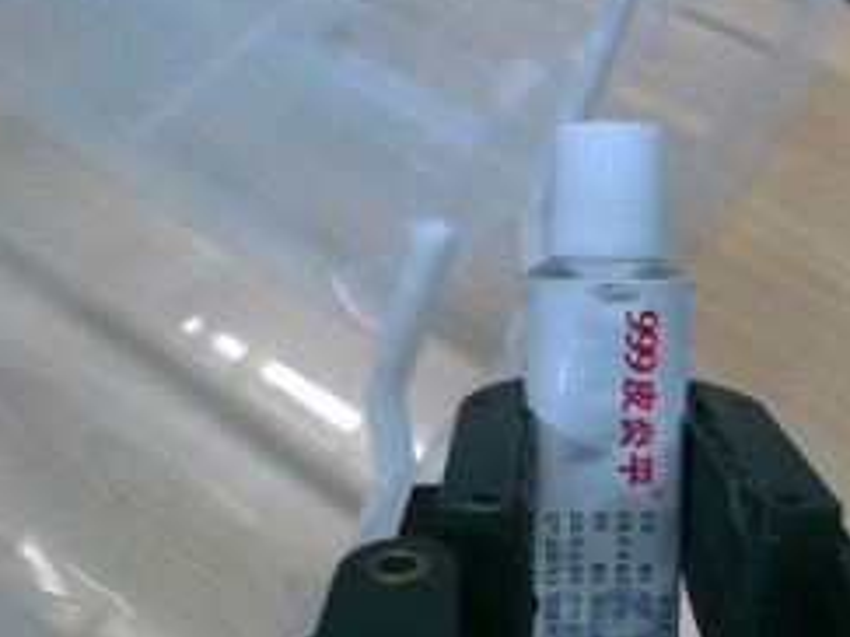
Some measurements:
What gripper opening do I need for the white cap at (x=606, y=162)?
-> 13 mm
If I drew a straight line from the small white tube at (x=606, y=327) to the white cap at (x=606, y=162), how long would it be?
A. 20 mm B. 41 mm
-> A
